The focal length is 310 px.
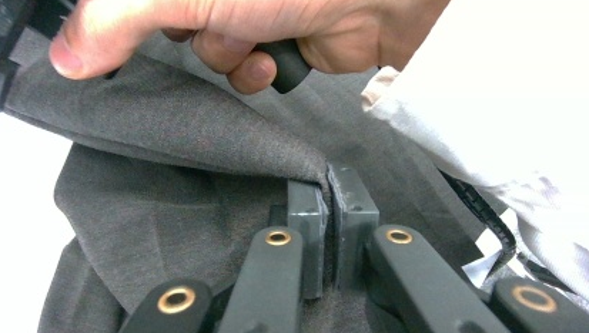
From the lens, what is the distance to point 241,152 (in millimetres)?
111

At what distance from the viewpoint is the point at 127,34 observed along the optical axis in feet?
0.33

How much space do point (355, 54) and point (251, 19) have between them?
0.04 m

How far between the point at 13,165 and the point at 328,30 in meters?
0.22

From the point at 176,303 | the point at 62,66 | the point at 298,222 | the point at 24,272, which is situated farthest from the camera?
the point at 24,272

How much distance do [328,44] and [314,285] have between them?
80mm

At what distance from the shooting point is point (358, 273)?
85 mm

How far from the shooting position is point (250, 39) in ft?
0.34

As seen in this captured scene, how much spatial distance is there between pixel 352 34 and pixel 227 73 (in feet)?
0.18

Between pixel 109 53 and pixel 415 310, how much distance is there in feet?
0.38

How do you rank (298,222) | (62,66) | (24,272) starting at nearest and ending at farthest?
(298,222)
(62,66)
(24,272)

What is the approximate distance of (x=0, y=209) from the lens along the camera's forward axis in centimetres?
18.6

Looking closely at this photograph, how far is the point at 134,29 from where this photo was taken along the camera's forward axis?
9.8cm

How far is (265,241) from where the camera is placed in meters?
0.07

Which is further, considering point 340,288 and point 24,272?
point 24,272

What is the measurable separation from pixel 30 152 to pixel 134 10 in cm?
17.7

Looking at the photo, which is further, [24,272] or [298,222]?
[24,272]

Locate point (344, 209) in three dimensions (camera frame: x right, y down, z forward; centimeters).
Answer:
(1.3, 1.1, 8.1)

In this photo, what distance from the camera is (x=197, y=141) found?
0.377 feet

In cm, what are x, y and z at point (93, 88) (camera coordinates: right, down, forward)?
(-9.1, -3.5, 13.9)

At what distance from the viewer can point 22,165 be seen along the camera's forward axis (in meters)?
0.20

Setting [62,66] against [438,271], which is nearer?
[438,271]

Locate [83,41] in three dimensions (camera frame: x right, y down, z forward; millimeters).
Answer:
(-69, -41, 100)
